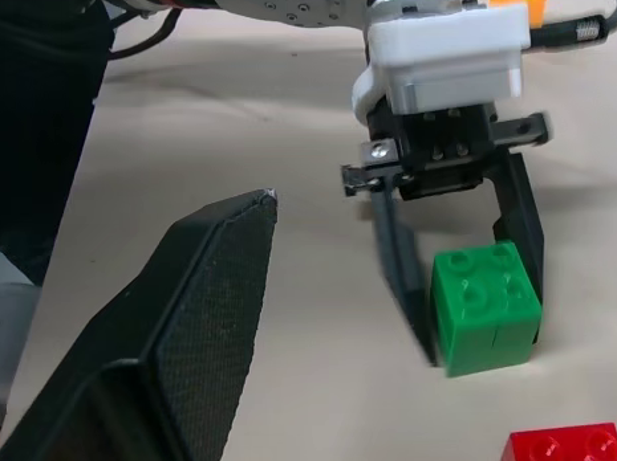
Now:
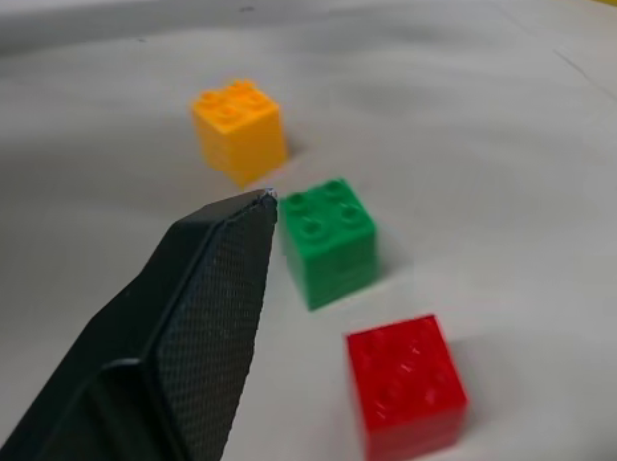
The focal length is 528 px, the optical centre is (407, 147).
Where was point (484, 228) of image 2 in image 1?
out of view
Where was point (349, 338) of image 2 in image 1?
[513, 436]
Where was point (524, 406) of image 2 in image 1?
out of view
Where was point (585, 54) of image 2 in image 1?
out of view
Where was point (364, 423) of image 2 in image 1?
out of view
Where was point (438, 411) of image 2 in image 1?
out of view
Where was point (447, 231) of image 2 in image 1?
[610, 306]
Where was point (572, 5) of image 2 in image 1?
out of view
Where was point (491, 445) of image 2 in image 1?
out of view
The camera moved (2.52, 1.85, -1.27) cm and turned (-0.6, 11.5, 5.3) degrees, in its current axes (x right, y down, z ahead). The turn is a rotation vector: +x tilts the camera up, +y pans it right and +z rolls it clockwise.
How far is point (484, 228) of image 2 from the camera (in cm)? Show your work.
Same point in image 1: out of view, so can't triangulate
Depth ≈ 23.8 cm
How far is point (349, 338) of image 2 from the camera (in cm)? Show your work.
Same point in image 1: (513, 436)
Lens distortion: small
Without the rotation = (513, 436) rotated by (0.6, -11.5, -5.3) degrees = (431, 416)
Parallax in x = 431 - 349 = 82 px
Pixels from centre = 431 - 407 = 24 px
Depth = (focal length · move right - pixels from centre · move ahead) / parallax = (528 · 2.52 - 24 · (-1.27)) / 82 = (1330.56 - (-30.48)) / 82 = 1361.04 / 82 = 16.6 cm
